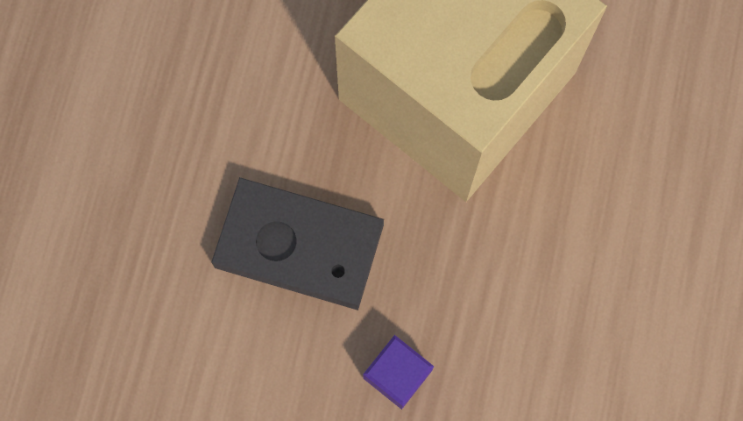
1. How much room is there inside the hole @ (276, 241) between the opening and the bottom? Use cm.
About 0.4 cm.
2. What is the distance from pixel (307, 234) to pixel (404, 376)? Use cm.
About 6.9 cm.
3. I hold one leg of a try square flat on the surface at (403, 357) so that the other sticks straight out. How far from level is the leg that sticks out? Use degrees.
About 90 degrees.
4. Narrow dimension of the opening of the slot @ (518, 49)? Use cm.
About 1.8 cm.
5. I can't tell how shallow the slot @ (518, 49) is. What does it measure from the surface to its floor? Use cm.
About 0.9 cm.
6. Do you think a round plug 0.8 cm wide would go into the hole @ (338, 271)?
No.
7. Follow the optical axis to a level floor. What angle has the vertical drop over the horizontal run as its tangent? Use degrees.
About 77 degrees.
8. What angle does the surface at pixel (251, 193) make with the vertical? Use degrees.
About 90 degrees.
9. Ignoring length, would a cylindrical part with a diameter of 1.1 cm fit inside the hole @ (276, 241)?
Yes.
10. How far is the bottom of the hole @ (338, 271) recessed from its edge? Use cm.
About 1.0 cm.
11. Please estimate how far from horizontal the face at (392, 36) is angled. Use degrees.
About 0 degrees.
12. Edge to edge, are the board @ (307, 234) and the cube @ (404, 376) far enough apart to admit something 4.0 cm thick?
No.
